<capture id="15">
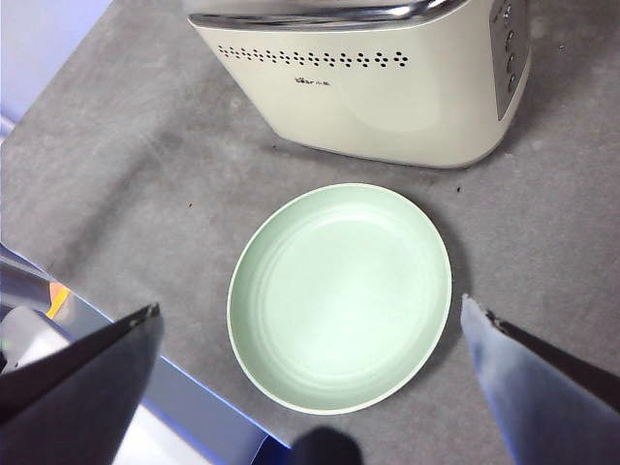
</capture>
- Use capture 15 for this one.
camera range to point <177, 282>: 0.471 m
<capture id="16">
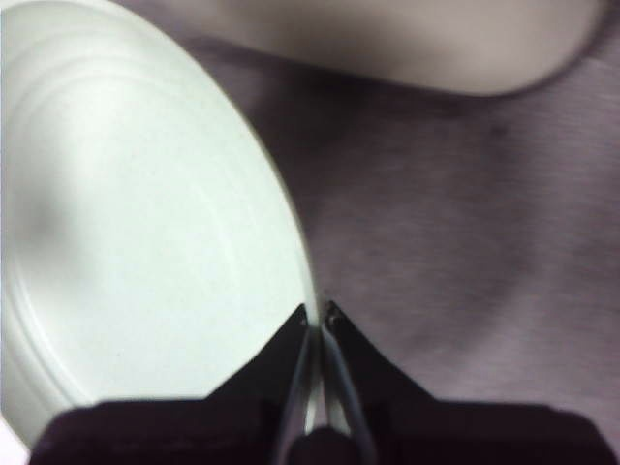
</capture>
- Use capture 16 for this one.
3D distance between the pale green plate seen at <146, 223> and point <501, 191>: 0.165 m
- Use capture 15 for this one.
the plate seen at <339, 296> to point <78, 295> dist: 0.335 m
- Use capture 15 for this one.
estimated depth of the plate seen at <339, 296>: 0.386 m
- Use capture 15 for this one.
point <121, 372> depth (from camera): 0.104 m
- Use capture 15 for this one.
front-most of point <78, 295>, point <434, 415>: Point <434, 415>
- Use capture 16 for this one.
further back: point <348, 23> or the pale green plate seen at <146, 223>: Point <348, 23>
